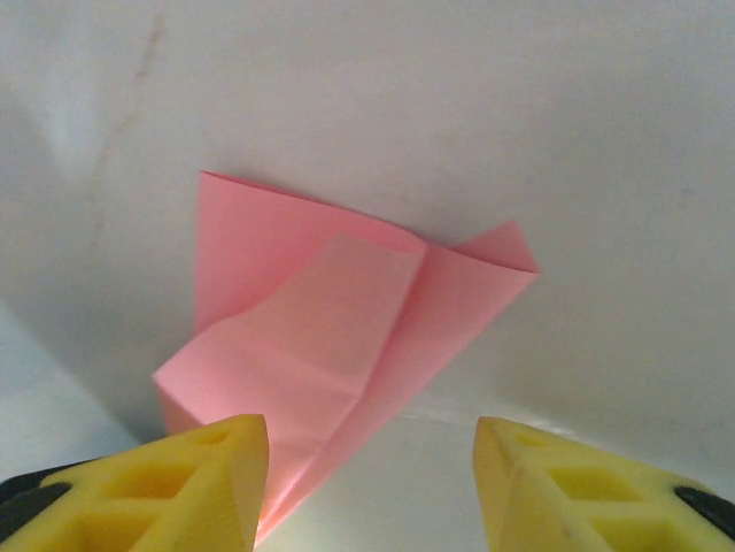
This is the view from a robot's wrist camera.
**Question:** how far away is the spot at <659, 488> from the camera in this shot
**Answer:** 6.4 centimeters

**Question:** Find the distance between the spot at <564, 435> and the spot at <611, 255>.
**Answer:** 4.2 centimeters

**Question:** Compute the depth of the spot at <564, 435> in camera coordinates.
**Answer:** 10.0 centimeters

**Question:** In the actual world, the spot at <659, 488> is how far from the spot at <295, 399>?
**Answer:** 9.2 centimeters

**Question:** How far apart, point to point, are the spot at <494, 377> and the spot at <62, 130>?
**Answer:** 15.1 centimeters

**Question:** Can you tell how far the spot at <295, 399> is from the camera?
**Answer:** 13.1 centimeters

**Question:** Guess how far the spot at <611, 255> is from the lens.
**Answer:** 8.7 centimeters

